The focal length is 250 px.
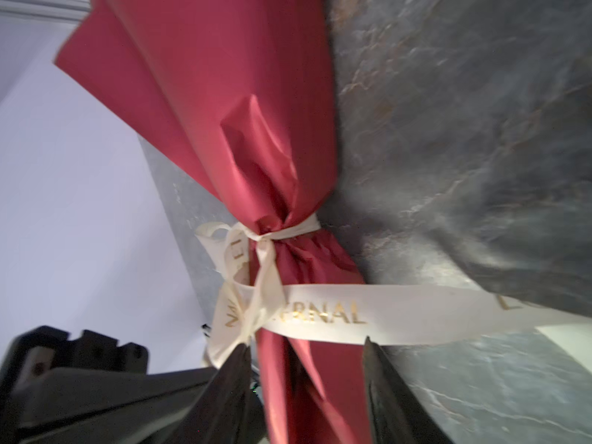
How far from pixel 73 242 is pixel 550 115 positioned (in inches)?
28.29

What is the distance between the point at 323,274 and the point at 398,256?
44 millimetres

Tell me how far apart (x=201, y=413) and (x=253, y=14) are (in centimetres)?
12.1

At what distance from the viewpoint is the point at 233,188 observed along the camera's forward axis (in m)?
0.12

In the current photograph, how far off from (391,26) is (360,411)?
0.18 meters

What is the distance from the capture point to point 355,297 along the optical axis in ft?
0.38

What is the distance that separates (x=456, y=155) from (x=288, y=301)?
98 mm

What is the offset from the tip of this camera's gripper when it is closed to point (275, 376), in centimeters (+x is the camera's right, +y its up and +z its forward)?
(-1.5, -3.8, 5.5)

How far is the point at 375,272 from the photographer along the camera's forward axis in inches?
6.08

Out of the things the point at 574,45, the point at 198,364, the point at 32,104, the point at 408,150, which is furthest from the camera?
the point at 198,364

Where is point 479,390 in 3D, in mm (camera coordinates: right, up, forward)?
(94, -81, 126)

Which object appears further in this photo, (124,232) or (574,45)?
(124,232)

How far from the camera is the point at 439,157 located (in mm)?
106

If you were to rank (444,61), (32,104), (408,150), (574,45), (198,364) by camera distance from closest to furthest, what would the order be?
(574,45)
(444,61)
(408,150)
(32,104)
(198,364)

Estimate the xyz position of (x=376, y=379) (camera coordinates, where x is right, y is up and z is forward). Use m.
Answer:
(0.025, -0.045, 0.077)

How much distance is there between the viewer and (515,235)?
0.306 ft

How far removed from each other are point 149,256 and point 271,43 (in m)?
0.63

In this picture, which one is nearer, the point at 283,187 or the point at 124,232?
the point at 283,187

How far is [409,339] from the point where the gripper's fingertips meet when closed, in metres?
0.04

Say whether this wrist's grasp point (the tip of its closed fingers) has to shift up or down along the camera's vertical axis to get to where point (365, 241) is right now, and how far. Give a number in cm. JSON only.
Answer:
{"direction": "up", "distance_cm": 3.6}

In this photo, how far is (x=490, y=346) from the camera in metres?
0.11

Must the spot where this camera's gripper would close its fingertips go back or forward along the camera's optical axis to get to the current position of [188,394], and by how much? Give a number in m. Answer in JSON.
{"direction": "forward", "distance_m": 0.022}

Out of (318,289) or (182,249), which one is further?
(182,249)

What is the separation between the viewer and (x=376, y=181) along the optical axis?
0.13 meters

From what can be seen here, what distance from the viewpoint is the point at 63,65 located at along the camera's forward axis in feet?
0.37

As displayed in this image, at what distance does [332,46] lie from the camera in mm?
128

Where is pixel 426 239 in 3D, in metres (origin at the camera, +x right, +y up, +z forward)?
(0.066, -0.008, 0.122)
